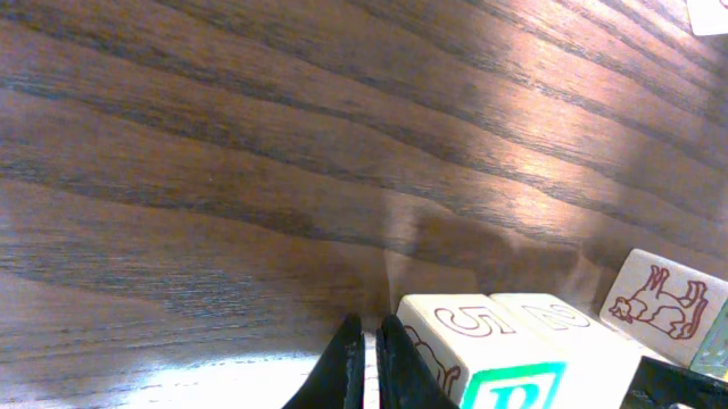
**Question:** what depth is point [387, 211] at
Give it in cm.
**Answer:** 8.9 centimeters

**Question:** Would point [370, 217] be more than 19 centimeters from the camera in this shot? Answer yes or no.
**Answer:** No

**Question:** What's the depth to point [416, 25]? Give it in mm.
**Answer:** 78 millimeters

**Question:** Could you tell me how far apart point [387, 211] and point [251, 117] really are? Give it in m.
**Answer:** 0.037 meters

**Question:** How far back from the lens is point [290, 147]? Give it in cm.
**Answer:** 7.5 centimeters

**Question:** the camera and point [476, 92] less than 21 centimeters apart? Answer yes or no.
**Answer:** Yes

